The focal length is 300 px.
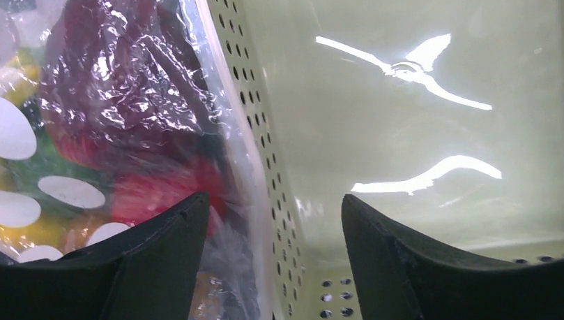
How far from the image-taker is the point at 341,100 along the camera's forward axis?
219mm

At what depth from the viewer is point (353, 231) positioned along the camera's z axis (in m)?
0.131

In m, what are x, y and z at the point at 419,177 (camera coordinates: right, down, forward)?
(0.100, 0.013, 0.221)

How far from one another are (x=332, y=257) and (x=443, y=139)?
0.124 metres

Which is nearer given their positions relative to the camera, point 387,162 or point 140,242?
point 140,242

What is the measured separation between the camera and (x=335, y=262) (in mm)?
247

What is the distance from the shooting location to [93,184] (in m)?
0.146

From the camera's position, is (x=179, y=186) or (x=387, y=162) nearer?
(x=179, y=186)

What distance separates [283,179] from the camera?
0.231m

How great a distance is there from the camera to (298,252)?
0.233 metres

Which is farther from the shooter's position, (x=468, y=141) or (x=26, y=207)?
(x=468, y=141)

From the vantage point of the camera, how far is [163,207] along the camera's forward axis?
0.506ft

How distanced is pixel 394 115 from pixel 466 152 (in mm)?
56

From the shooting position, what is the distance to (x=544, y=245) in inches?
8.20

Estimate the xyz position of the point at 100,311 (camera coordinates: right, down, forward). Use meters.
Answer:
(-0.038, 0.032, 0.062)

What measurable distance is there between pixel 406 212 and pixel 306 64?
0.435 feet

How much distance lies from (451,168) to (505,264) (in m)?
0.167

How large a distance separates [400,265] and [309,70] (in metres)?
0.166

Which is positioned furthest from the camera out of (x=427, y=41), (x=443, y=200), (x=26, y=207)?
(x=443, y=200)

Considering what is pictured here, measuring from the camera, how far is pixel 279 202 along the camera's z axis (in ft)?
0.698

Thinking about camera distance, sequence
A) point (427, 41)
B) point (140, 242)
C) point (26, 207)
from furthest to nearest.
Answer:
point (427, 41) > point (26, 207) > point (140, 242)

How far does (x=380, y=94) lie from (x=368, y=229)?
13.1 centimetres

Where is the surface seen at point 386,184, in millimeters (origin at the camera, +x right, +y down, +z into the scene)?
(78, 18, 226)
